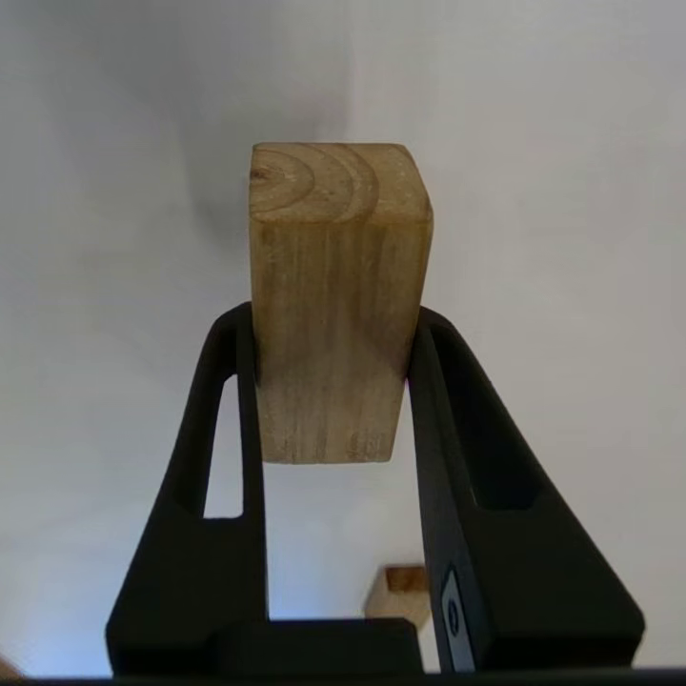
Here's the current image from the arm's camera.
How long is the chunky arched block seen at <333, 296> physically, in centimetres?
6.2 centimetres
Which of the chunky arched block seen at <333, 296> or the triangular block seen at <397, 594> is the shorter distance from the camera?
the chunky arched block
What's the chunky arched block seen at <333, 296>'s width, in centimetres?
2.8 centimetres
